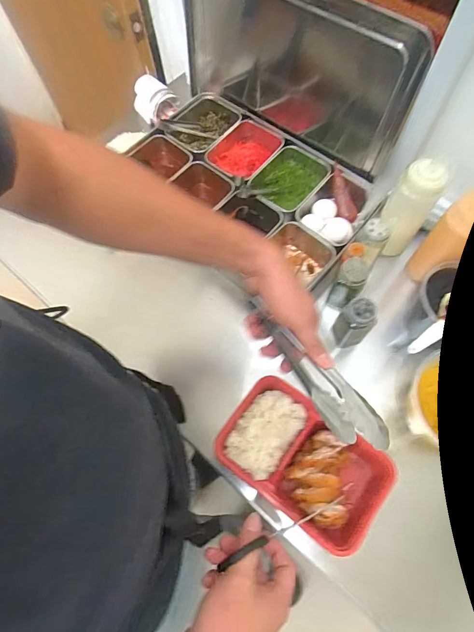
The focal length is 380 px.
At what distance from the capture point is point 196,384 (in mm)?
852

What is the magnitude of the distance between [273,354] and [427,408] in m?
0.262

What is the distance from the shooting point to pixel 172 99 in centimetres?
76.2

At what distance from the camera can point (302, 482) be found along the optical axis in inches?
20.04

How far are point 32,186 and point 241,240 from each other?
0.620 feet

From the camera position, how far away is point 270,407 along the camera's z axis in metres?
0.534

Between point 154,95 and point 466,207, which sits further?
point 154,95

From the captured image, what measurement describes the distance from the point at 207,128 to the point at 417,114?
37.2 cm

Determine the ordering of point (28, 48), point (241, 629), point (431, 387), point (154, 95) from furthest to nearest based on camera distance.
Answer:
1. point (28, 48)
2. point (154, 95)
3. point (431, 387)
4. point (241, 629)

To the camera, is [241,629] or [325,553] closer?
[241,629]

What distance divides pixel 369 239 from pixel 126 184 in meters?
0.372

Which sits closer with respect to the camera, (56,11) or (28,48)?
(56,11)

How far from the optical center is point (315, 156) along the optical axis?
2.125 ft

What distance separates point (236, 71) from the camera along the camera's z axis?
0.803 meters

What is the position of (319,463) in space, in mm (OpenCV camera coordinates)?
(108, 193, 493)

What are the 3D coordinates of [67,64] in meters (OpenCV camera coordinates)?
(-0.542, -0.805, 1.206)

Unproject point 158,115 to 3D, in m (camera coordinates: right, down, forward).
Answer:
(-0.165, -0.420, 0.789)

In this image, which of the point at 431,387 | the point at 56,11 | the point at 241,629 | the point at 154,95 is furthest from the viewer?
the point at 56,11

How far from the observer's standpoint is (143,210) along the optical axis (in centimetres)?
35.2

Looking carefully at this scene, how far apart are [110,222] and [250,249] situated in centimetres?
13.6

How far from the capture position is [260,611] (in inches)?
12.52

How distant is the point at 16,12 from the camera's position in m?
1.309

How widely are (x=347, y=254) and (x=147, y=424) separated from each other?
15.44 inches
